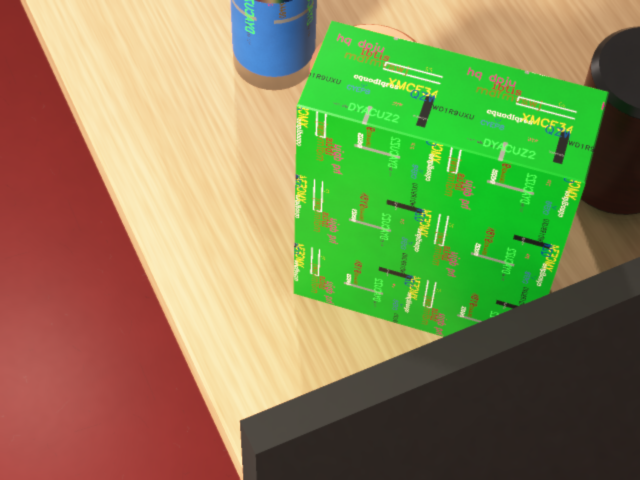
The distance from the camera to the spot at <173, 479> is 153.5 centimeters.
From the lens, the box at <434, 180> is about 73.3 centimeters away.
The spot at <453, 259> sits 79.1 centimeters from the camera.
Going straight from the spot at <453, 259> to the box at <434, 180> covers 7.3 centimeters.
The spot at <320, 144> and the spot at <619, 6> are 37.3 centimeters apart.
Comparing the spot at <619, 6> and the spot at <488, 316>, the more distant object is the spot at <619, 6>.
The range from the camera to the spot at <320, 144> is 73.9 centimeters.
